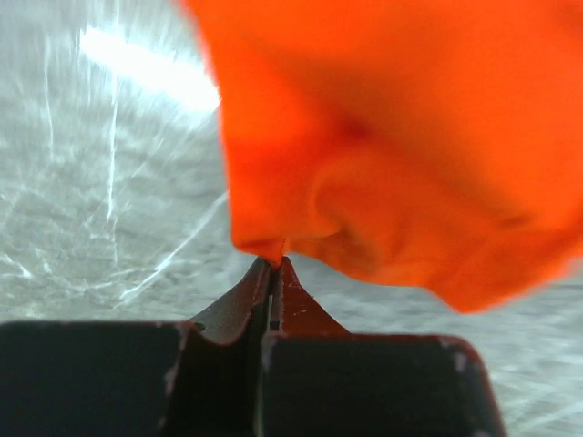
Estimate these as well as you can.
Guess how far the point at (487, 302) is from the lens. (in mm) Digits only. 174
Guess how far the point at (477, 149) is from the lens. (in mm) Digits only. 125
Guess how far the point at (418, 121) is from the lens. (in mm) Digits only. 122
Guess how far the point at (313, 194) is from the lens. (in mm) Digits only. 145
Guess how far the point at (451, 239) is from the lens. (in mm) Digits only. 159
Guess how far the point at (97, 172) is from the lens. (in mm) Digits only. 143
